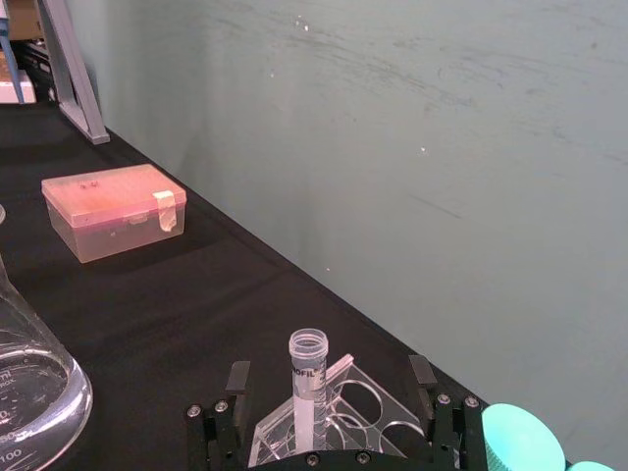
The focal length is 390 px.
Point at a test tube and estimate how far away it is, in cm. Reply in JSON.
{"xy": [308, 342], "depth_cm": 19.1}
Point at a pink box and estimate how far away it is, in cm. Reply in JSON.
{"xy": [108, 213], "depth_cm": 36.2}
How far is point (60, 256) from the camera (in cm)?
37.4
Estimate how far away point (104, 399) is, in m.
0.269
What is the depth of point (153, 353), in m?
0.305
